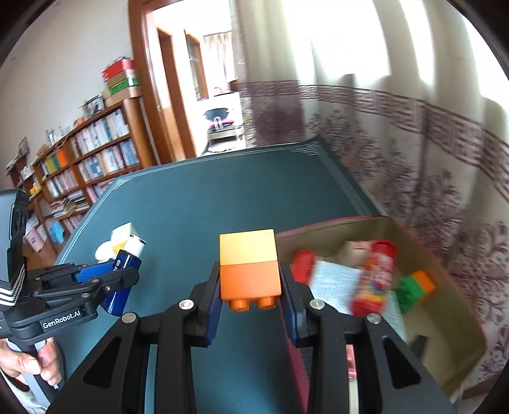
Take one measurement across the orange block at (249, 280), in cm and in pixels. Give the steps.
Physical size ~ 2.1 cm
Opposite edges: (248, 263), (251, 302)
Apparent size = sqrt((251 - 248)**2 + (302 - 263)**2) = 39 px
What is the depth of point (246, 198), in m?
0.401
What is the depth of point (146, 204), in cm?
44.1
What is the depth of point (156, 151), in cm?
138.3
